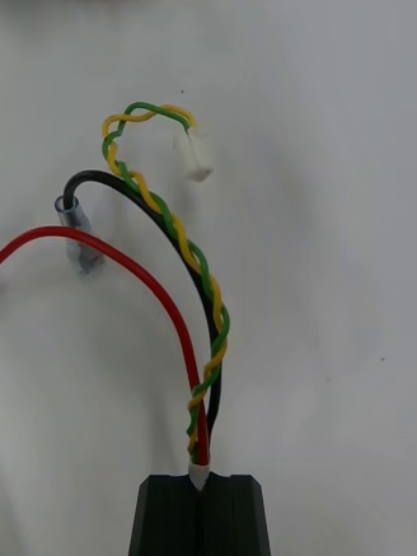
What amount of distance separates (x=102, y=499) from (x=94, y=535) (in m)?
0.012

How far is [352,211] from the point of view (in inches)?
4.47

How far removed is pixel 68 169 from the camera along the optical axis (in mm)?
111

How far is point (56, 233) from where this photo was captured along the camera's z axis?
0.113 meters

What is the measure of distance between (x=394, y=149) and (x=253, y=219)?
0.113ft

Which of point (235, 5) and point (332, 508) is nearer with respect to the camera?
point (235, 5)

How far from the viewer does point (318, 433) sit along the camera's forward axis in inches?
5.17

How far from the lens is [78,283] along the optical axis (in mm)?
119

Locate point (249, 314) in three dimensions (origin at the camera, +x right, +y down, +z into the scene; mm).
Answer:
(10, 9, 121)

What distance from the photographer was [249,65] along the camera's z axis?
10.4 centimetres

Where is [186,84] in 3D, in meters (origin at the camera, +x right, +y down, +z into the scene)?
(-0.005, -0.041, 0.105)

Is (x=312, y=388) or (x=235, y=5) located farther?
(x=312, y=388)

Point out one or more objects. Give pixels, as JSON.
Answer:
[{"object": "cable", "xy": [172, 220]}]

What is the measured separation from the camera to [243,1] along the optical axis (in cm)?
10.0

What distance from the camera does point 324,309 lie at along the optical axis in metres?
0.121

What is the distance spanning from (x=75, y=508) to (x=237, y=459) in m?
0.047

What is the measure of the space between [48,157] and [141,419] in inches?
2.71
